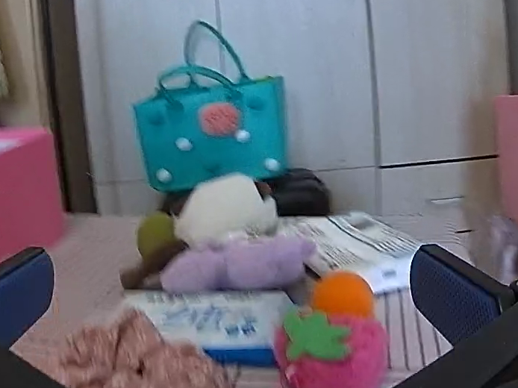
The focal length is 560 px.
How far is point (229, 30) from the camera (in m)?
1.297
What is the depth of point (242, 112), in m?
1.139
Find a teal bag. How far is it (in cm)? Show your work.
Pixel: (198, 132)
Edge pixels: (134, 113), (283, 92)
Size in pixels = √((283 - 134)² + (113 - 92)²) = 150 px
Actual size ≈ 30.9 cm
Depth = focal length × actual size / size in pixels = 560 × 30.9 / 150 = 115.4 cm
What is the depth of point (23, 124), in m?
1.495
